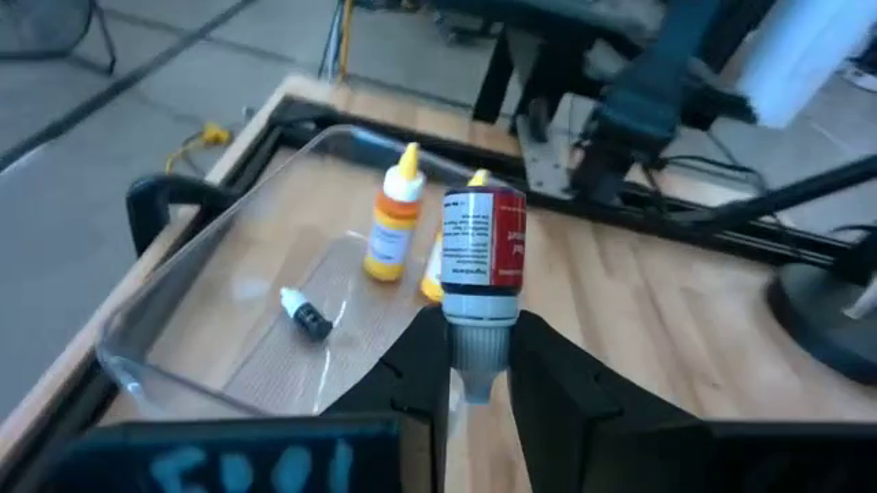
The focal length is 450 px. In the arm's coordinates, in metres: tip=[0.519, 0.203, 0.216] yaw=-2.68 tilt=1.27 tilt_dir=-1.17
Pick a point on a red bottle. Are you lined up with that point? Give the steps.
Red bottle: pixel (483, 260)
Going straight down, the gripper lands at: (483, 330)
Error right in the image ≈ -0.005 m
Error up in the image ≈ -0.002 m
Image right, in the arm's axes = (cos(yaw), sin(yaw)) = (cos(-2.68), sin(-2.68)) = (-0.895, -0.445)
Image up, in the arm's axes = (-sin(yaw), cos(yaw)) = (0.445, -0.895)
Move = error right · image right + error up · image up = -0.005 · (-0.895, -0.445) + (-0.002) · (0.445, -0.895) = (0.004, 0.004) m
Goal = tip + move = (0.519, 0.203) + (0.004, 0.004) = (0.523, 0.207) m
Length of the move = √(0.004² + 0.004²) = 0.006 m
Lined up (within 0.02 m)? 0.006 < 0.02, so yes
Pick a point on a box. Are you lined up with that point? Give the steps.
Box: pixel (207, 295)
Going straight down, the gripper lands at: (483, 330)
Error right in the image ≈ -0.149 m
Error up in the image ≈ 0.156 m
Image right, in the arm's axes = (cos(yaw), sin(yaw)) = (cos(-2.68), sin(-2.68)) = (-0.895, -0.445)
Image up, in the arm's axes = (-sin(yaw), cos(yaw)) = (0.445, -0.895)
Move = error right · image right + error up · image up = -0.149 · (-0.895, -0.445) + 0.156 · (0.445, -0.895) = (0.203, -0.073) m
Goal = tip + move = (0.519, 0.203) + (0.203, -0.073) = (0.722, 0.130) m
Length of the move = √(0.203² + (-0.073)²) = 0.216 m
Lined up (within 0.02 m)? 0.216 ≥ 0.02, so no
